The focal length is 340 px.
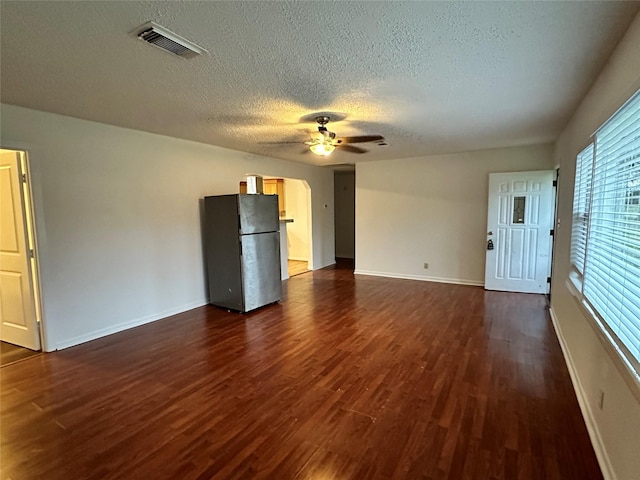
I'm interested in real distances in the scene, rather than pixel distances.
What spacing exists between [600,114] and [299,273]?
5657 millimetres

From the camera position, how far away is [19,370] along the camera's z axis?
298cm

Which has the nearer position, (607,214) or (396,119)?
(607,214)

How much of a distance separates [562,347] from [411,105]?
108 inches

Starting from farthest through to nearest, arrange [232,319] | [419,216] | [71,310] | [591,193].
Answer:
[419,216] > [232,319] > [71,310] > [591,193]

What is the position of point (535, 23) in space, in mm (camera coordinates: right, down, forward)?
(1114, -1119, 1737)

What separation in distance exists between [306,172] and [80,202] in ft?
14.3

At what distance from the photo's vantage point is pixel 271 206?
4.82 m

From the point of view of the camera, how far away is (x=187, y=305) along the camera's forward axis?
4.72 m

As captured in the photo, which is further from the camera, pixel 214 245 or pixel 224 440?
pixel 214 245

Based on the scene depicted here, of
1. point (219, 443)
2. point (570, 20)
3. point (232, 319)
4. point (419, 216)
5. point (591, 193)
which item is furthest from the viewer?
point (419, 216)

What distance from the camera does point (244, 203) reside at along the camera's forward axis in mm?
4398

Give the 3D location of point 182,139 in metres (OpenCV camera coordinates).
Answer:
(-1.83, -1.34, 4.48)

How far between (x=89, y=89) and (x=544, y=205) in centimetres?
578

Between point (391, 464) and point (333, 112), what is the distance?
2.86 meters

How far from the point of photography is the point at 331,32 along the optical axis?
70.7 inches

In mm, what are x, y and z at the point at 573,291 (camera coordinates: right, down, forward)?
(2179, 443, 2889)

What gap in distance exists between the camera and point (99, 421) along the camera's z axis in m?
2.26

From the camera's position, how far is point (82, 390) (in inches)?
104

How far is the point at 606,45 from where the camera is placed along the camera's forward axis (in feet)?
6.45

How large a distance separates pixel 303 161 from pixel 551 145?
420 cm

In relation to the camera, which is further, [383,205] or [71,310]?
[383,205]

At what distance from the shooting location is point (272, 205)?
4828 mm
